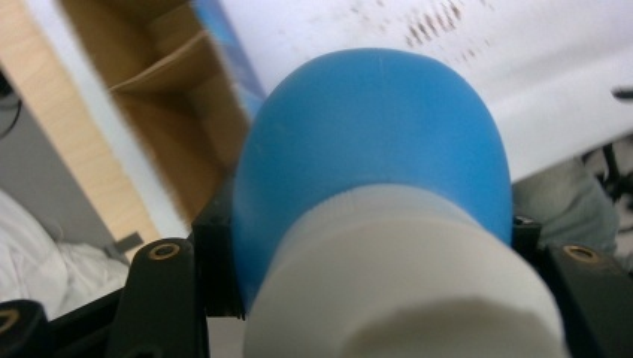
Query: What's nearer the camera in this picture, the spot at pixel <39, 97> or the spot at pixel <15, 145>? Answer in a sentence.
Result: The spot at pixel <39, 97> is closer.
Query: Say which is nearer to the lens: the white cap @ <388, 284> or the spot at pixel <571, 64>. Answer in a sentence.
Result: The closer one is the white cap @ <388, 284>.
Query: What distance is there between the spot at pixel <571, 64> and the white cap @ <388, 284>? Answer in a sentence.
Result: That's roughly 19.7 in.
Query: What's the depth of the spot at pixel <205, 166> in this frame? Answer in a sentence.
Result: The camera is 14.9 in from the spot at pixel <205, 166>.
